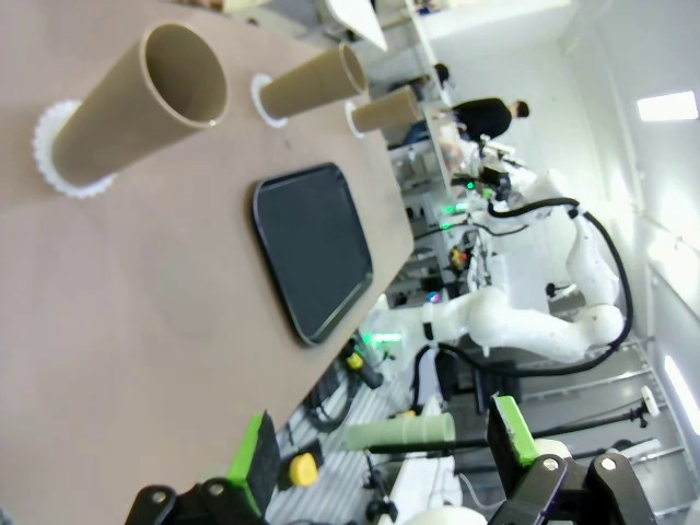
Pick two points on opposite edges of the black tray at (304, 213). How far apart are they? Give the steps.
Physical size ≈ 25.7 cm
Opposite edges: (290, 174), (339, 320)
Size in the image = √((339 - 290)² + (320 - 174)²) = 154 px
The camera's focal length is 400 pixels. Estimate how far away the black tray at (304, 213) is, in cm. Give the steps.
Depth = focal length × physical size / size in the image = 400 × 25.7 / 154 = 66.8 cm
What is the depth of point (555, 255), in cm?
388.4
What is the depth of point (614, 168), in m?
3.70
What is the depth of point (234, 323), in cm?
45.4
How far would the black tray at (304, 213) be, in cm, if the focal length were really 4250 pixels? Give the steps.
Depth = focal length × physical size / size in the image = 4250 × 25.7 / 154 = 709.3 cm
